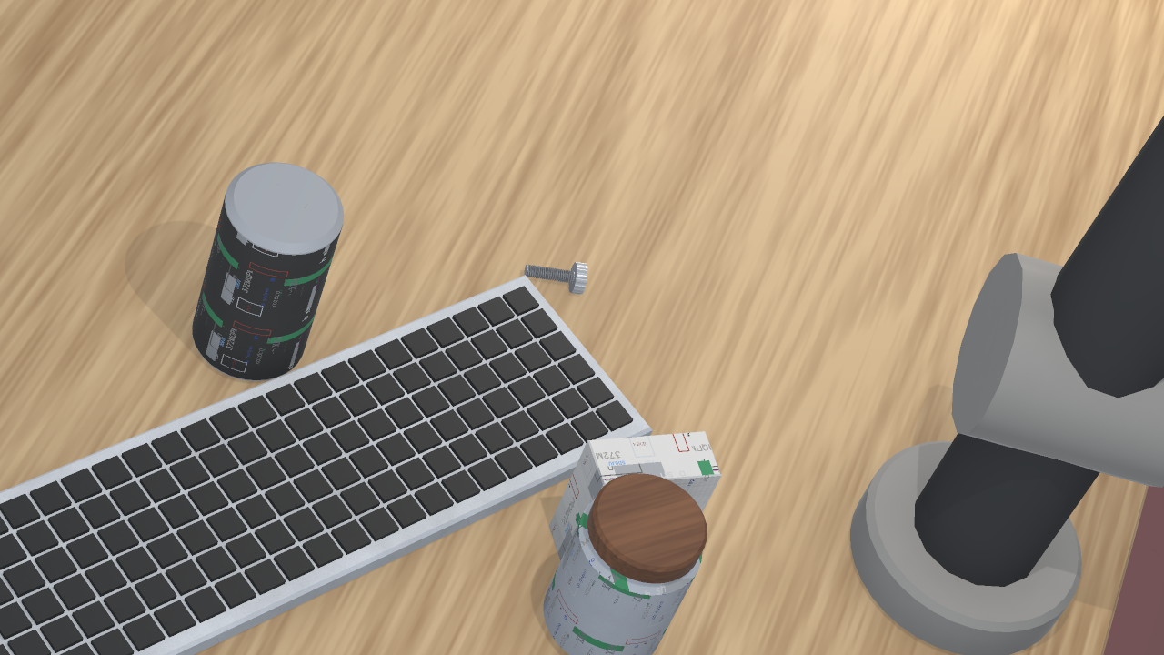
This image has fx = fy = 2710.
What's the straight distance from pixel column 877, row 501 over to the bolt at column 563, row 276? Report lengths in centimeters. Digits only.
24

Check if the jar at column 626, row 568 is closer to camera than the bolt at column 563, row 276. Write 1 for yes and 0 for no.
1

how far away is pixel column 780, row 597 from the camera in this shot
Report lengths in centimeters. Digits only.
156

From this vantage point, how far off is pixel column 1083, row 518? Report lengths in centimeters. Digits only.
166

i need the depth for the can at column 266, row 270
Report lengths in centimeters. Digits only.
148

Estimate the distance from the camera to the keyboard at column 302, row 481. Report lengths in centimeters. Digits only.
150

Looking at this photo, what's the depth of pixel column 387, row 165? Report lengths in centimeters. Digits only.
169

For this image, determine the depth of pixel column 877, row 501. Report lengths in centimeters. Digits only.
158

